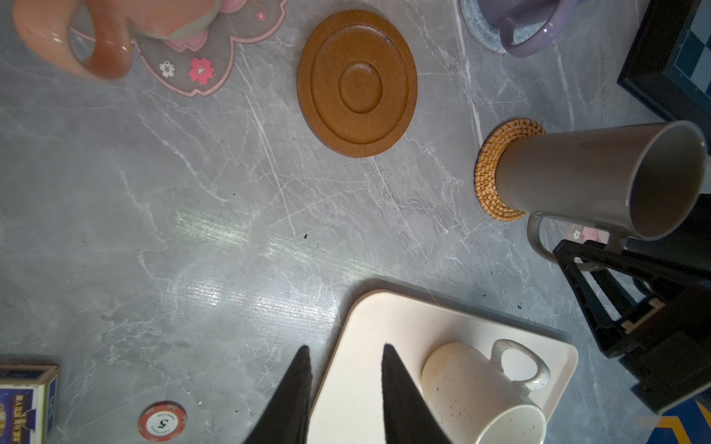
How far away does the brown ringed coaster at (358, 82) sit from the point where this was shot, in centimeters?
Roughly 21.9 cm from the viewpoint.
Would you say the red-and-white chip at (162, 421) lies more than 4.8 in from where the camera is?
yep
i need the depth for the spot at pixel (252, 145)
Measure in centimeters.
Roughly 21.3 cm.
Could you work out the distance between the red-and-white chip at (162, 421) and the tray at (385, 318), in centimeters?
They're about 23.7 cm apart.
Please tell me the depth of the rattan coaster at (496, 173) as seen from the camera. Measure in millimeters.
Roughly 277 mm.
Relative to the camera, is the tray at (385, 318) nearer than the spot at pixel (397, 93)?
nope
